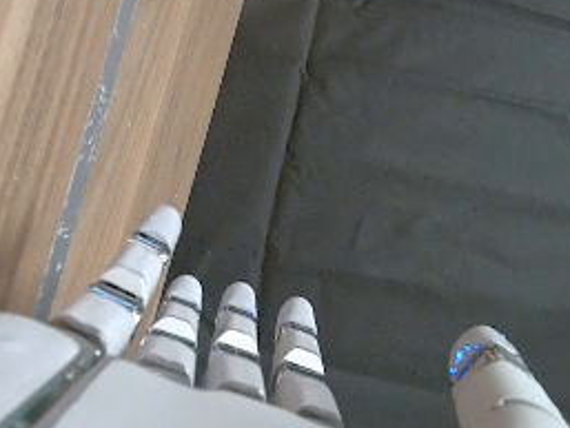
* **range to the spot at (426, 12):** 545 millimetres
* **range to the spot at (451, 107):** 536 millimetres
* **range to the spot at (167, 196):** 417 millimetres
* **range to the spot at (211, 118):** 522 millimetres
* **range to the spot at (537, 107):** 542 millimetres
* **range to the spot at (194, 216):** 512 millimetres
